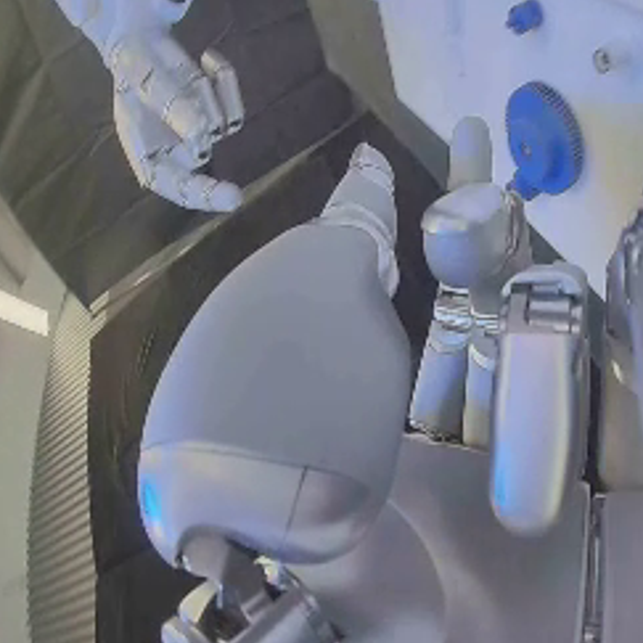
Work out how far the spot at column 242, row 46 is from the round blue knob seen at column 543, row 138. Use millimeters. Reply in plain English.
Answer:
The real-world distance between the spot at column 242, row 46 and the round blue knob seen at column 543, row 138 is approximately 1132 millimetres.
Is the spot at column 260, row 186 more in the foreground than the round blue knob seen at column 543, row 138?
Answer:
no
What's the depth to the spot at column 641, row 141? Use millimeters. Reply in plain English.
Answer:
The camera is separated from the spot at column 641, row 141 by 114 millimetres.
